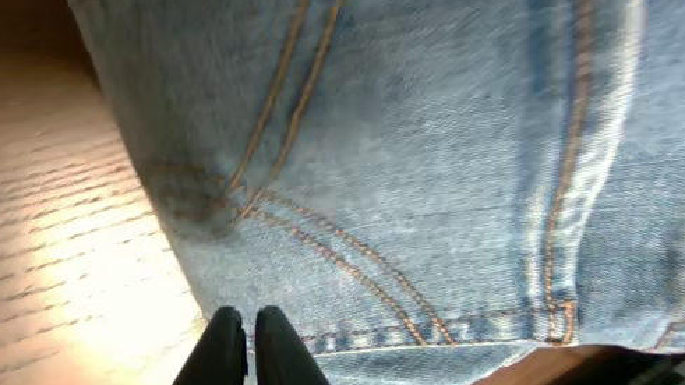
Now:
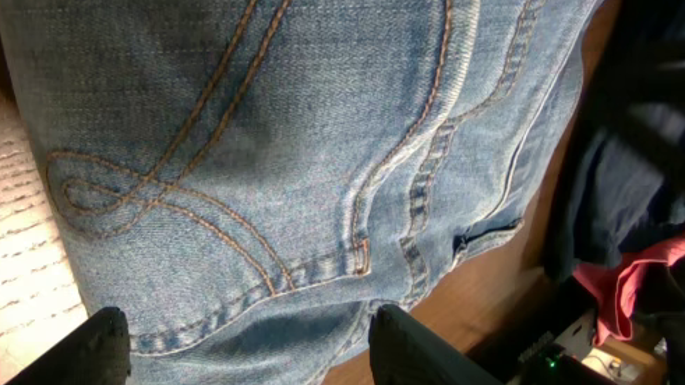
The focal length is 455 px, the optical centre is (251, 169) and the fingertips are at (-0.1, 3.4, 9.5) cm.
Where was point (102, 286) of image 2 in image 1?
[211, 287]
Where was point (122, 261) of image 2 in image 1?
[224, 264]
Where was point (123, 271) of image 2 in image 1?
[227, 273]
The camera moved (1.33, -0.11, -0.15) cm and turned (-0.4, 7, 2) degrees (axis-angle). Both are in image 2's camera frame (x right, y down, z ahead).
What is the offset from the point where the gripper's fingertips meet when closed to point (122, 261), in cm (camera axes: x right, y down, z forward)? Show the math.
Match in image 1: (224, 264)
Lens distortion: small
Without the rotation = (224, 264) rotated by (0.4, -7, -2) degrees = (171, 264)
Shift in x = 171 - 122 = 49 px
Pixels from centre = 171 - 251 = -80 px
Depth = (focal length * move right - pixels from centre * move ahead) / shift = (455 * 1.33 - (-80) * (-0.15)) / 49 = (605.15 - 12) / 49 = 593.15 / 49 = 12.1 cm
Right of the camera = (x - centre x) * depth / focal length = (122 - 251) * 12.1 / 455 = -3.4 cm
Down from the camera = (y - centre y) * depth / focal length = (261 - 169) * 12.1 / 455 = 2.4 cm
Offset = (right, down, depth) - fingertips = (-3.4, 2.4, 12.1) - (-0.1, 3.4, 9.5) = (-3.3, -1.0, 2.6) cm
Between the fingers? no
